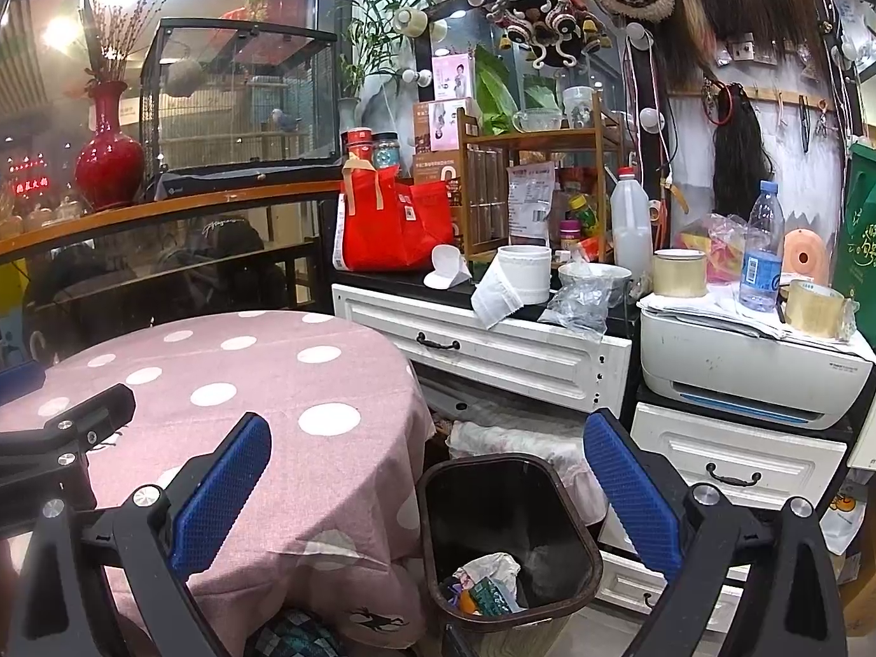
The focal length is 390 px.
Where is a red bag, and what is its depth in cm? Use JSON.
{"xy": [389, 222], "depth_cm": 91.4}
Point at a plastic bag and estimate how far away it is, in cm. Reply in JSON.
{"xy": [577, 305], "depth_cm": 58.5}
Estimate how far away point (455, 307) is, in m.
0.795
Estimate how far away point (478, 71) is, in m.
0.790
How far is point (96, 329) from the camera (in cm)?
99.3
